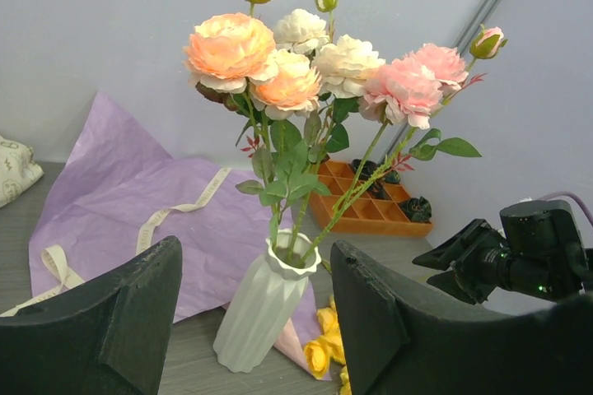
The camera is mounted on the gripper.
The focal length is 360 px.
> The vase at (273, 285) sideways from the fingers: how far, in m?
0.019m to the right
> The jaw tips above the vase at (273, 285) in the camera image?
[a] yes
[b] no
a
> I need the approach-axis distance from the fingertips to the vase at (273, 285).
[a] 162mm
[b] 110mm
b
